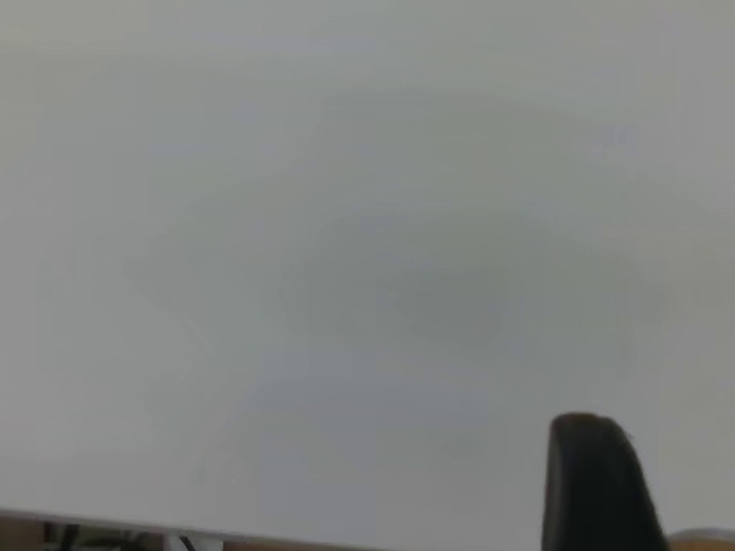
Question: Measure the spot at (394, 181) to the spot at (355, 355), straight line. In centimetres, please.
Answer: 9.3 cm.

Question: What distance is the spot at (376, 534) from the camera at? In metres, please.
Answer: 0.462 m.

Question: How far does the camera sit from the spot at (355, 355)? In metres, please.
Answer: 0.496 m.

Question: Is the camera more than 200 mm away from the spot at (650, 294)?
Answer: Yes.

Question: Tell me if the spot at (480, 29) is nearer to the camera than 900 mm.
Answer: Yes.

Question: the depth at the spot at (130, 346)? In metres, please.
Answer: 0.495 m.

